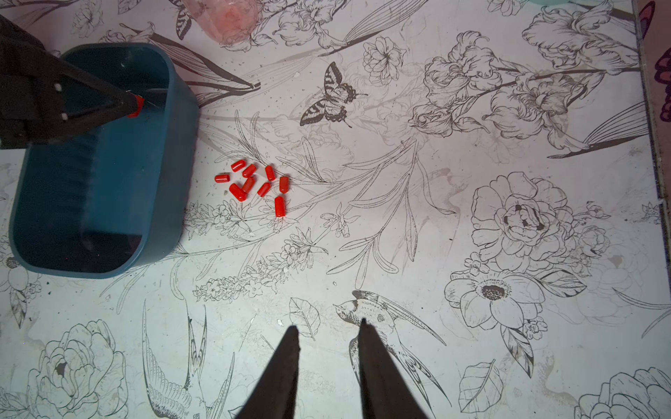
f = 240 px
> Am I, at my fingertips, closer than 0.2 m to the dark teal storage box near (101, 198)? (Y/N)
N
